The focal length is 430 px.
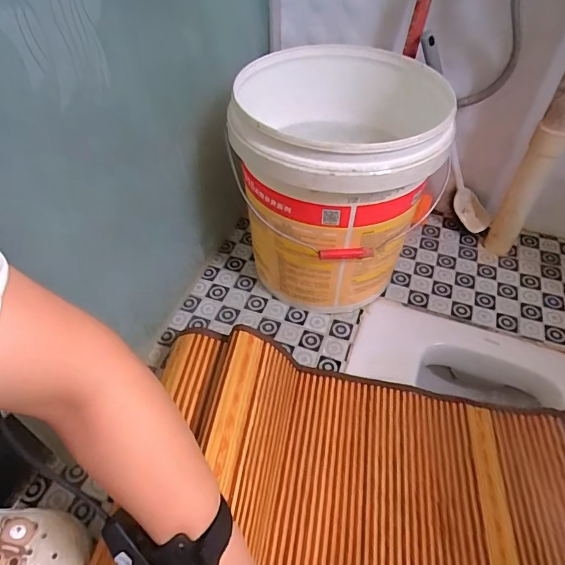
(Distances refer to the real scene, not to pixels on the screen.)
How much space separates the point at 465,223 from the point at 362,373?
378mm

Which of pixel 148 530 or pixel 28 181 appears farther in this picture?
pixel 28 181

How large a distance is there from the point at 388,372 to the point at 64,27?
1.880 feet

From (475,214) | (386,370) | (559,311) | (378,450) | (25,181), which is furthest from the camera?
(475,214)

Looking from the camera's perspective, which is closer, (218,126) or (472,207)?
(218,126)

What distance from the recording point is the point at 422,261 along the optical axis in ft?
2.64

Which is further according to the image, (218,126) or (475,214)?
(475,214)

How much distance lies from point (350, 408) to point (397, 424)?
68mm

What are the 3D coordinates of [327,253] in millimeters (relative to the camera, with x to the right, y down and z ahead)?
(62, -40, 597)

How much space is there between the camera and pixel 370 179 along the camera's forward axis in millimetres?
496

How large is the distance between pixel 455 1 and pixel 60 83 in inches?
22.57

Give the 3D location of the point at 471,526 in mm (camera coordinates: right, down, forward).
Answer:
(230, 298, 522)

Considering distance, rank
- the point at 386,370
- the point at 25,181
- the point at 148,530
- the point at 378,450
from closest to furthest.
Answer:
the point at 148,530
the point at 25,181
the point at 378,450
the point at 386,370

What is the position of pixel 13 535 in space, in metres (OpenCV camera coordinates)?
(-0.280, 0.264, 0.445)

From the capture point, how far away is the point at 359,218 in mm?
557

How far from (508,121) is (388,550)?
0.68 metres

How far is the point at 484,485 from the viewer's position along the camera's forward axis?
1.803ft

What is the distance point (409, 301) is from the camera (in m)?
0.74

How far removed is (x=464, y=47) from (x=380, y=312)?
442mm

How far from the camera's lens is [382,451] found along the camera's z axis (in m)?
0.58

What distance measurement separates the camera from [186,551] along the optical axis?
0.31m

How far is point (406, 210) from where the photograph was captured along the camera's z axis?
582mm

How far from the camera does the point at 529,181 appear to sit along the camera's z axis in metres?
0.72
